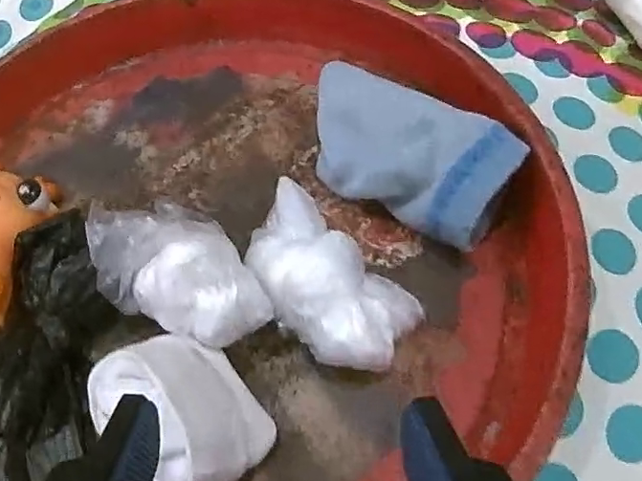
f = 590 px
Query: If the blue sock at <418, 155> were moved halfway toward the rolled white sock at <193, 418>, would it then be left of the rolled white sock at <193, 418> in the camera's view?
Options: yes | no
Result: no
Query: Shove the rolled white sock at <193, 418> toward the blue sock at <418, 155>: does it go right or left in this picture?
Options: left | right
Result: right
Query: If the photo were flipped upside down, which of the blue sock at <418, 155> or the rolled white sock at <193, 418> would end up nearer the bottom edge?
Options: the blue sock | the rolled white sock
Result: the blue sock
